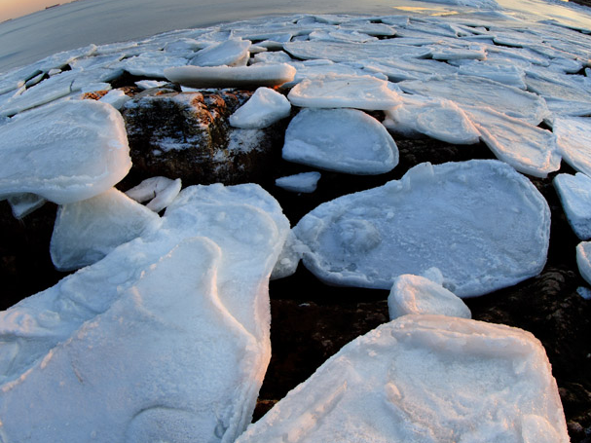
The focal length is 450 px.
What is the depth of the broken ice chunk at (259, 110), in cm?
174.6
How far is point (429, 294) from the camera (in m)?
1.084
